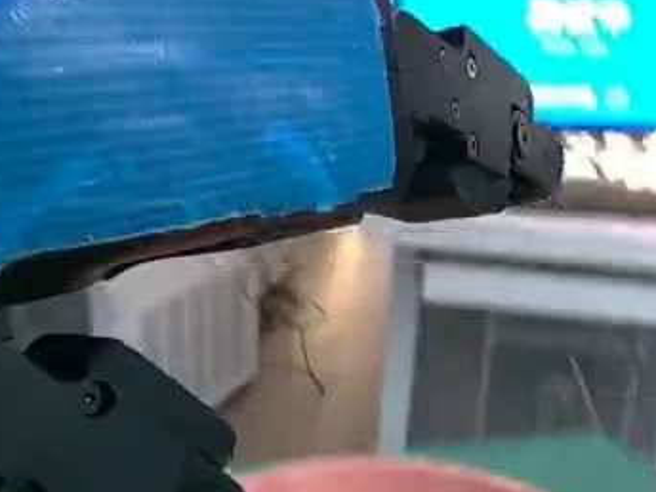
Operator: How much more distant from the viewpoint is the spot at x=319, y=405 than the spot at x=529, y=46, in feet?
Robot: 2.2
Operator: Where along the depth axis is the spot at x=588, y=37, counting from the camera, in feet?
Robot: 3.9
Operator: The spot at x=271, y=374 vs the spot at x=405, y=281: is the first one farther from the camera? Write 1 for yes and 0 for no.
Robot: 1
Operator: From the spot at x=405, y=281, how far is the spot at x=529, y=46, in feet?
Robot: 1.4
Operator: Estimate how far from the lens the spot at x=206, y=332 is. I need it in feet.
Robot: 5.6
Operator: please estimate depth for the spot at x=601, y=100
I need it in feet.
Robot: 4.0
